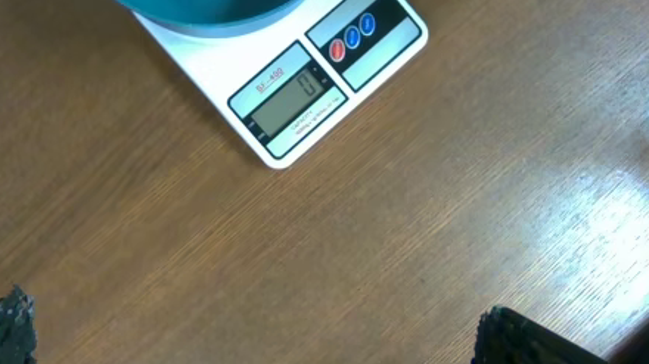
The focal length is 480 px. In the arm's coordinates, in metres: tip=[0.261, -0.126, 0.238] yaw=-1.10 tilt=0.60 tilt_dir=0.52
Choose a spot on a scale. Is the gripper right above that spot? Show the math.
Scale: at (286, 75)
Where the gripper would land: (271, 256)
Gap right in the picture ≈ 0.010 m
Gap up in the picture ≈ 0.126 m
Picture right, in the arm's axes = (cos(yaw), sin(yaw)) = (cos(-1.10), sin(-1.10)) = (0.454, -0.891)
Picture up, in the arm's axes = (-sin(yaw), cos(yaw)) = (0.891, 0.454)
Move = gap right · picture right + gap up · picture up = 0.010 · (0.454, -0.891) + 0.126 · (0.891, 0.454) = (0.117, 0.048) m
New position = tip + move = (0.261, -0.126) + (0.117, 0.048) = (0.378, -0.078) m
Distance to move = √(0.117² + 0.048²) = 0.126 m
Lined up (within 0.02 m)? 0.126 ≥ 0.02, so no
